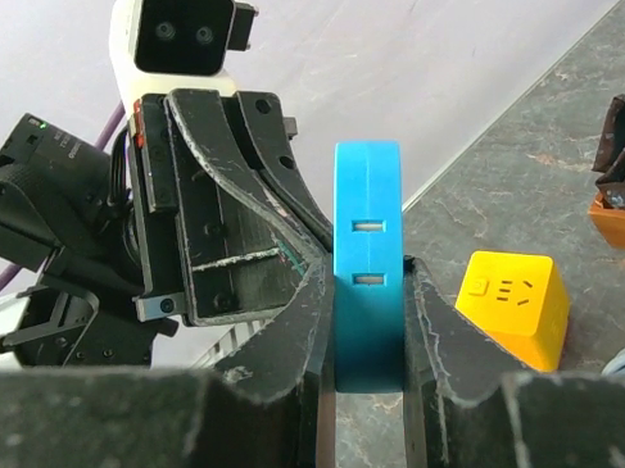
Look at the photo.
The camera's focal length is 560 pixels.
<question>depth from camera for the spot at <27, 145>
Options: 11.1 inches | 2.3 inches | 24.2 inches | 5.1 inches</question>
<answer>11.1 inches</answer>
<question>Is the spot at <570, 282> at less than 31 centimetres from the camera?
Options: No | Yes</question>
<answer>No</answer>
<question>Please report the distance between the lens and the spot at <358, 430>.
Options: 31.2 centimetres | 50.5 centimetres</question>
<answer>50.5 centimetres</answer>
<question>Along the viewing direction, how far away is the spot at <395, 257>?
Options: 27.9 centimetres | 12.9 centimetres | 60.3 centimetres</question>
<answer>12.9 centimetres</answer>
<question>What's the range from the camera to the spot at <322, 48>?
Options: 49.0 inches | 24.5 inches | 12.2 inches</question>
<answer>24.5 inches</answer>
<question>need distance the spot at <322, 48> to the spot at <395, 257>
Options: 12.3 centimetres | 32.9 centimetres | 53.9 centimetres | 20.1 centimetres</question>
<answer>53.9 centimetres</answer>
